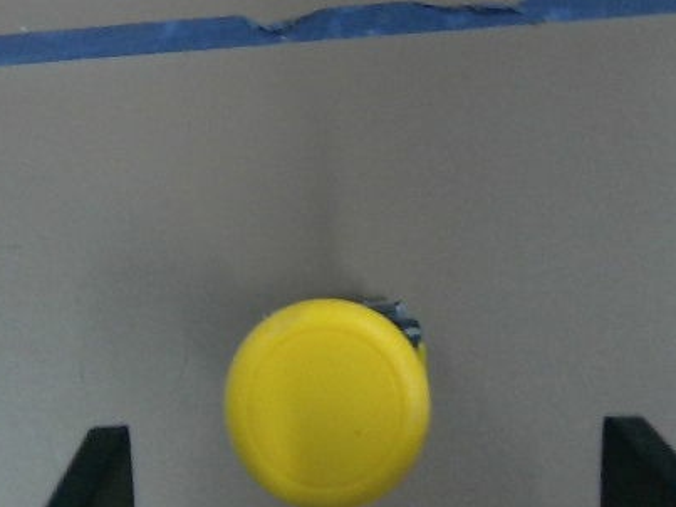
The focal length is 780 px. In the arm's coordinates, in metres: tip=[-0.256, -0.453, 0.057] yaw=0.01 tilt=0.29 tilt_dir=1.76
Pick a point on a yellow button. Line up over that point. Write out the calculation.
Yellow button: at (327, 398)
Going straight down, the gripper lands at: (360, 432)
Gap right in the picture ≈ -0.007 m
Gap up in the picture ≈ 0.007 m
Picture right, in the arm's axes = (cos(yaw), sin(yaw)) = (cos(0.01), sin(0.01)) = (1.000, 0.010)
Picture up, in the arm's axes = (-sin(yaw), cos(yaw)) = (-0.010, 1.000)
Move = gap right × picture right + gap up × picture up = -0.007 × (1.000, 0.010) + 0.007 × (-0.010, 1.000) = (-0.007, 0.007) m
Goal = tip + move = (-0.256, -0.453) + (-0.007, 0.007) = (-0.263, -0.446) m
Distance to move = √((-0.007)² + 0.007²) = 0.010 m
Lined up already (within 0.02 m)? 0.010 < 0.02, so yes
